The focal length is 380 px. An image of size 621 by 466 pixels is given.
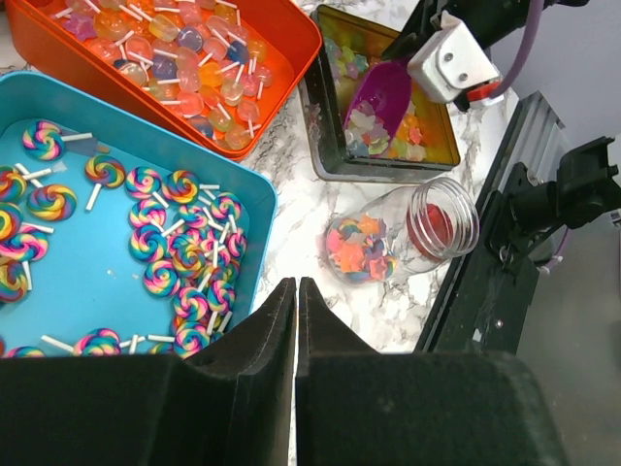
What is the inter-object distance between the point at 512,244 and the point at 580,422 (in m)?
0.266

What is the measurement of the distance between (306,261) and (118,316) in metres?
0.163

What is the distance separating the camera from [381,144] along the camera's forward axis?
1.336 feet

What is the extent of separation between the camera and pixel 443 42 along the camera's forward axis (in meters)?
0.274

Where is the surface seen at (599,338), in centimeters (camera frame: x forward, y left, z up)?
(61.2, -46.6, -16.4)

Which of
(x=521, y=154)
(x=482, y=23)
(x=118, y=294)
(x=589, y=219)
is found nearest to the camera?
(x=118, y=294)

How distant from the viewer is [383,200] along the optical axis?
1.028 ft

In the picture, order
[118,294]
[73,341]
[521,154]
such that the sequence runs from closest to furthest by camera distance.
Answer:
[73,341], [118,294], [521,154]

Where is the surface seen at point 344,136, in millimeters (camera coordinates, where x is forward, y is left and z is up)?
(357, -30, 95)

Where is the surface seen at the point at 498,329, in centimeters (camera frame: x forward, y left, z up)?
(48.0, -23.5, -11.7)

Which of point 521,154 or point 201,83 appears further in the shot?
point 521,154

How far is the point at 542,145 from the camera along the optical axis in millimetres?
679

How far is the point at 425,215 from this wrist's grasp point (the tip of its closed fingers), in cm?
15.1

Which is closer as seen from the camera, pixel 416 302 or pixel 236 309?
pixel 236 309

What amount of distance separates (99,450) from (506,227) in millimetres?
587

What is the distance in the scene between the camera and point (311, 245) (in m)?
0.365

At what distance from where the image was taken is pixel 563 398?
51.7 centimetres

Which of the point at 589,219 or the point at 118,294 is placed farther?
the point at 589,219

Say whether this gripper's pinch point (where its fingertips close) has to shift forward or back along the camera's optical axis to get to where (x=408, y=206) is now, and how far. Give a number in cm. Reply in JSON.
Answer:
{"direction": "forward", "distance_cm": 13.3}

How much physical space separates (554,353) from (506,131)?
35.6 centimetres

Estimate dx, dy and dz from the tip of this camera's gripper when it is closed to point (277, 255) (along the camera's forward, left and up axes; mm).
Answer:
(193, 25, 2)

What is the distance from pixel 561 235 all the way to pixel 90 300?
0.665 meters

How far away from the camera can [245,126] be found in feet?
1.165

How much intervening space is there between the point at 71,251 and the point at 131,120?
0.321ft

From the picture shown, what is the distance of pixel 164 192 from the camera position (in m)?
0.294

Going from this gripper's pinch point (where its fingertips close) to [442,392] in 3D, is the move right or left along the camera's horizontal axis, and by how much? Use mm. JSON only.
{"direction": "right", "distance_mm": 17}

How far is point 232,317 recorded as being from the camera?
28.5cm
